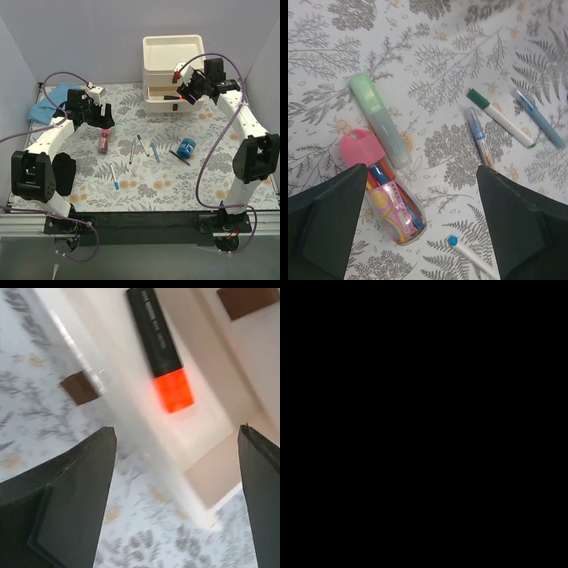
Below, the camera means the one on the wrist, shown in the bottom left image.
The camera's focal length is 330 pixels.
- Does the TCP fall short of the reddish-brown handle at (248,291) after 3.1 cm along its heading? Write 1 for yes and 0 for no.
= 1
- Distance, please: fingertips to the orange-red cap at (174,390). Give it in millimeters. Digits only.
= 122
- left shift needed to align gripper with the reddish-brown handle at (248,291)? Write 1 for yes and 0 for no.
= 0
